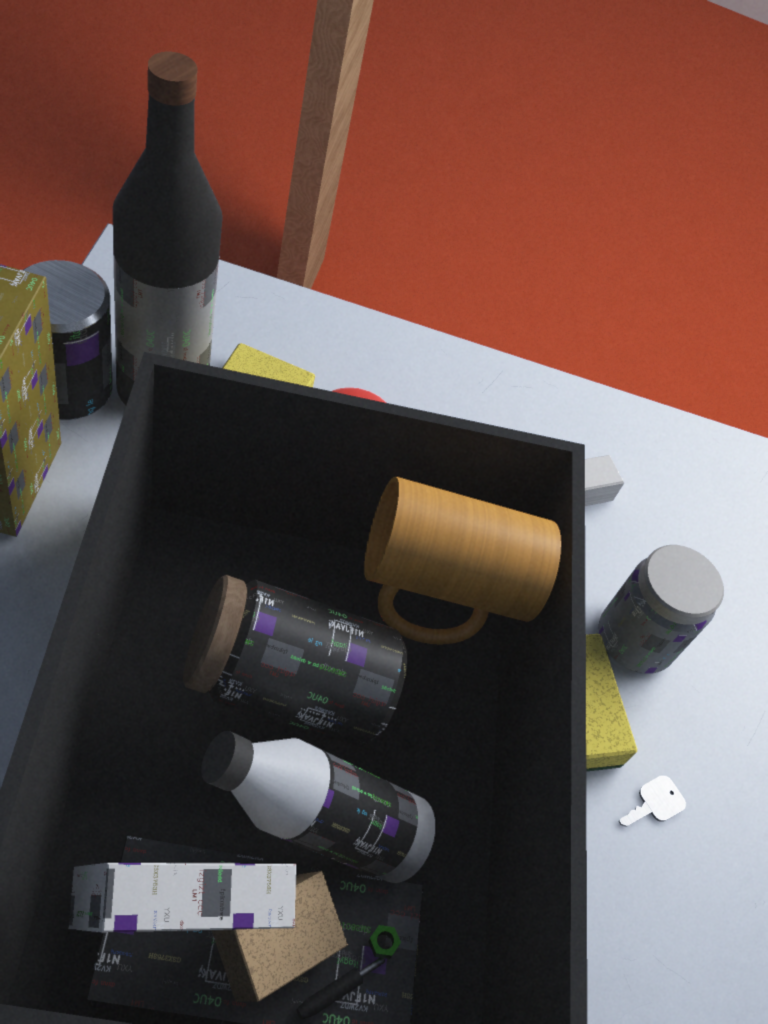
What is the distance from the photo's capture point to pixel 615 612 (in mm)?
807

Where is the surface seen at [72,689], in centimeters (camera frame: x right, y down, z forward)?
(-18.3, 10.4, 62.4)

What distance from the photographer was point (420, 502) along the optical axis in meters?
0.65

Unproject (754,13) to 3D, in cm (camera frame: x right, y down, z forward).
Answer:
(117.7, -158.4, 338.3)

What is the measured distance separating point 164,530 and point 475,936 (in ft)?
1.21

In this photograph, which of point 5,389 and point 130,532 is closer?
point 5,389

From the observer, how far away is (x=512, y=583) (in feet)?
2.14

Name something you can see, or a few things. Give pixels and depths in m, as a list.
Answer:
- bottle [324,804]: 0.597 m
- mug [459,557]: 0.643 m

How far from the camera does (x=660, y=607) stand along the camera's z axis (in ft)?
2.49

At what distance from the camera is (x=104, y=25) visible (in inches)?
107.43

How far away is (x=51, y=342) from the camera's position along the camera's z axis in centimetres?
75.0

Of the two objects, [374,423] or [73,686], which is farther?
[374,423]

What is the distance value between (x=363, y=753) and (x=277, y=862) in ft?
0.39

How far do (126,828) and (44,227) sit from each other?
1.88 metres

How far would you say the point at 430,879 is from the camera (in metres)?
0.70

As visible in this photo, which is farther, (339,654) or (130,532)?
(130,532)

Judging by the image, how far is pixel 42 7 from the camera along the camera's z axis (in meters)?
2.72

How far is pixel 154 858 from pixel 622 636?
0.38 metres
